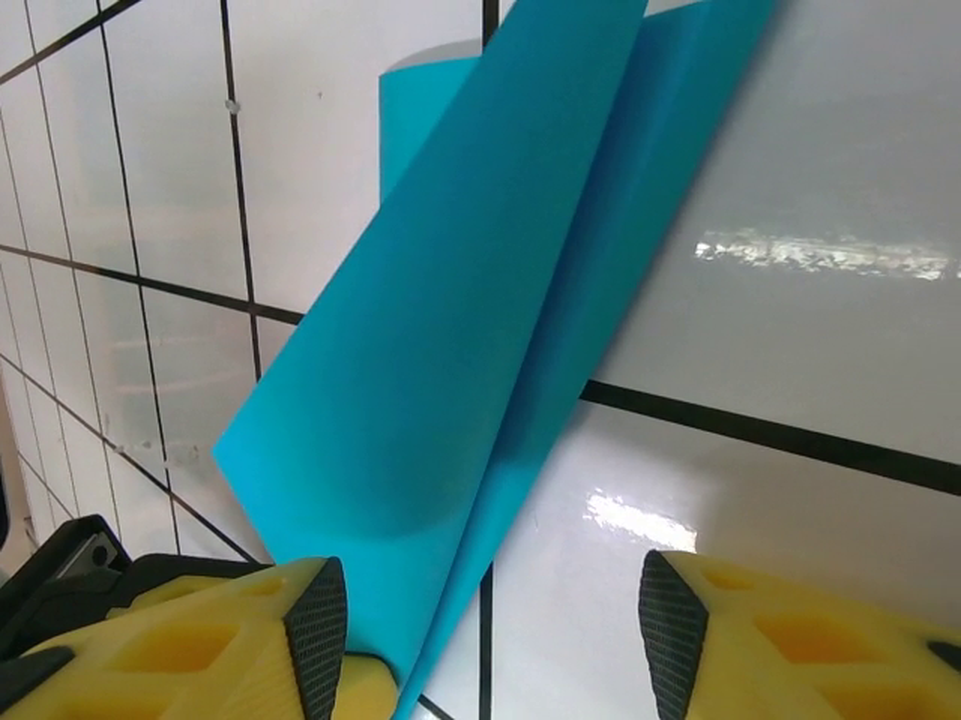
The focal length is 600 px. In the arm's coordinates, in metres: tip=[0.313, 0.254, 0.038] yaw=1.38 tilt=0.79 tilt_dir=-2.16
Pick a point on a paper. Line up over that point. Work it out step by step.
Paper: at (452, 345)
Spot straight below the gripper: (588, 527)
Offset right in the picture ≈ -0.009 m
Offset up in the picture ≈ 0.037 m
Picture right, in the arm's axes = (cos(yaw), sin(yaw)) = (cos(1.38), sin(1.38)) = (0.190, 0.982)
Picture up, in the arm's axes = (-sin(yaw), cos(yaw)) = (-0.982, 0.190)
Move = offset right * picture right + offset up * picture up = -0.009 * (0.190, 0.982) + 0.037 * (-0.982, 0.190) = (-0.038, -0.002) m
Goal = tip + move = (0.313, 0.254) + (-0.038, -0.002) = (0.275, 0.252) m
Length of the move = sqrt((-0.038)^2 + (-0.002)^2) = 0.038 m
Lined up before the move (within 0.02 m)? 0.038 >= 0.02, so no
